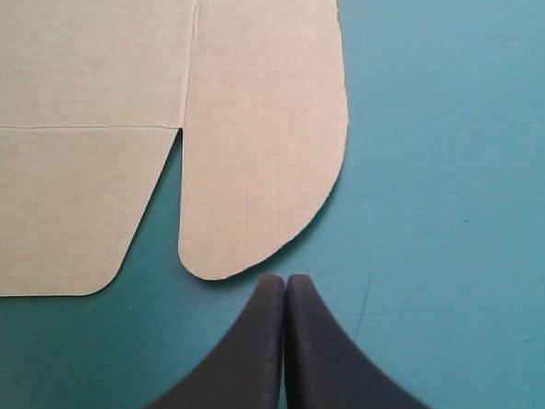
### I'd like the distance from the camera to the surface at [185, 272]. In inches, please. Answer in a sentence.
The depth of the surface at [185, 272] is 9.3 inches.

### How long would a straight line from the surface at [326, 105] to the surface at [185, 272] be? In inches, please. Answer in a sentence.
The segment joining the surface at [326, 105] and the surface at [185, 272] has a length of 4.9 inches.

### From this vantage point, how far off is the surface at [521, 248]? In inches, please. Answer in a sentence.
As far as I can tell, the surface at [521, 248] is 9.1 inches from the camera.

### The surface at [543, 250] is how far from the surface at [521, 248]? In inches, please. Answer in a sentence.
The distance of the surface at [521, 248] from the surface at [543, 250] is about 0.4 inches.

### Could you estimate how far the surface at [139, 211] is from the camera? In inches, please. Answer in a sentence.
Measured from the camera, the surface at [139, 211] is 9.8 inches away.

